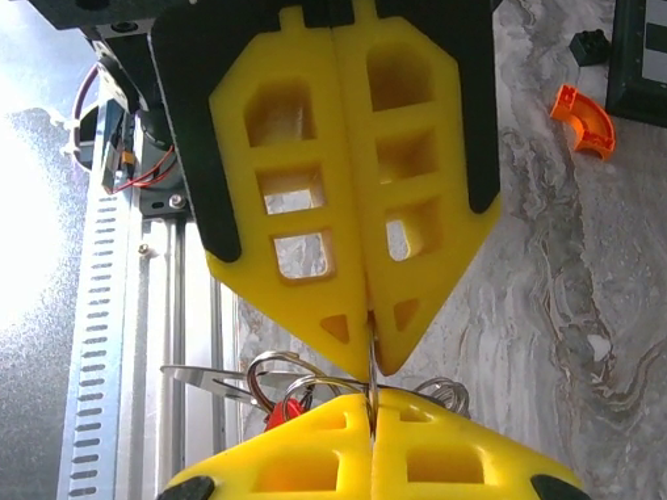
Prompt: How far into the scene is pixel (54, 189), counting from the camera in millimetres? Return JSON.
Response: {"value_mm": 485}

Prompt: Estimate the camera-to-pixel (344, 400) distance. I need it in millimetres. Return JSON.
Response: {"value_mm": 89}

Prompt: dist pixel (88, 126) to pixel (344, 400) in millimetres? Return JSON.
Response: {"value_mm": 510}

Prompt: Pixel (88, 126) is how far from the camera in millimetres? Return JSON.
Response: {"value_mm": 512}

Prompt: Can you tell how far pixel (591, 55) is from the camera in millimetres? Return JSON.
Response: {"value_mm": 524}

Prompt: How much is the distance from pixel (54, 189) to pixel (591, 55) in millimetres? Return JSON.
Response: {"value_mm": 558}

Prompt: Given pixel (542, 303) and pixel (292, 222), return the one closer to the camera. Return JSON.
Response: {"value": "pixel (292, 222)"}

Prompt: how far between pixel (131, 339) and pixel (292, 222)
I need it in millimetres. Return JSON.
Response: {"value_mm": 384}

